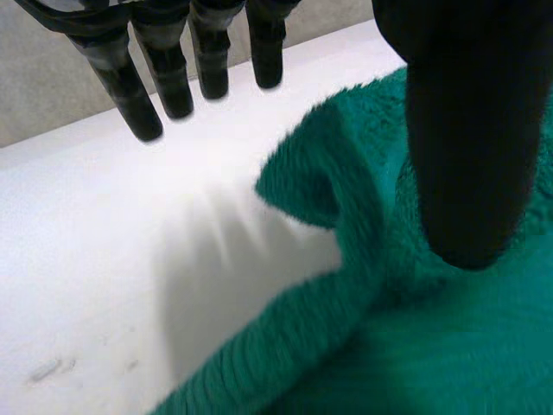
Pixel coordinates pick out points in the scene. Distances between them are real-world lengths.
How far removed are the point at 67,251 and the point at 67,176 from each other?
0.181m

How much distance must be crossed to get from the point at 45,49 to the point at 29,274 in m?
0.480

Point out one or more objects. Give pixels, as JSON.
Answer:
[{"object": "towel", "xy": [416, 345]}]

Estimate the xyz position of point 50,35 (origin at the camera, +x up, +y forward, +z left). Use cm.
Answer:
(29.2, 56.0, 37.8)

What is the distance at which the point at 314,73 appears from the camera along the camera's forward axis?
50.3 cm

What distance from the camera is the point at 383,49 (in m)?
0.520

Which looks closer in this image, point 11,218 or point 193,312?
point 193,312

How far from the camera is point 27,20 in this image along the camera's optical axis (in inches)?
21.31

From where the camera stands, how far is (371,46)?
0.550 meters

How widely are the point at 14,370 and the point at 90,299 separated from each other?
0.171ft

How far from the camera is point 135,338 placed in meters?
0.188

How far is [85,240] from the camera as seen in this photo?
29.0 cm

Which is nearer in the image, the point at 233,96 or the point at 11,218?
the point at 11,218

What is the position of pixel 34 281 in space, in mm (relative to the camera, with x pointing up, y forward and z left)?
(-55, 260, 188)

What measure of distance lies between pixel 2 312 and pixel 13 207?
20.1 cm

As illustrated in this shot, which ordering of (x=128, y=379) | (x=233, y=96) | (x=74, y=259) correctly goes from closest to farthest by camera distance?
1. (x=128, y=379)
2. (x=74, y=259)
3. (x=233, y=96)

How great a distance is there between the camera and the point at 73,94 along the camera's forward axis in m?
0.614

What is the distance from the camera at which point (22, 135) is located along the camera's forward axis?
618 mm
